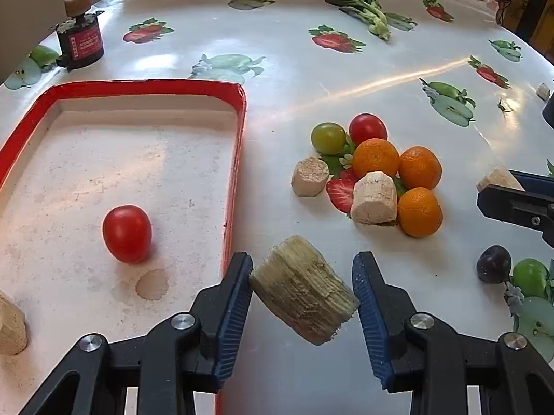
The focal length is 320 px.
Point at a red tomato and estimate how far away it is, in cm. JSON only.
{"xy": [368, 128], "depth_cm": 25.1}
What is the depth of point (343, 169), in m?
0.253
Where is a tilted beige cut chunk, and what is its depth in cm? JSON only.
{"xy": [304, 290], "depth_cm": 10.2}
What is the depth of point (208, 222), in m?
0.203
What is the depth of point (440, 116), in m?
0.327
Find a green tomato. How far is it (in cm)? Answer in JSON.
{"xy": [328, 138], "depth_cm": 24.9}
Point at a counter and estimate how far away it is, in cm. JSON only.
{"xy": [369, 87], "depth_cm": 34.0}
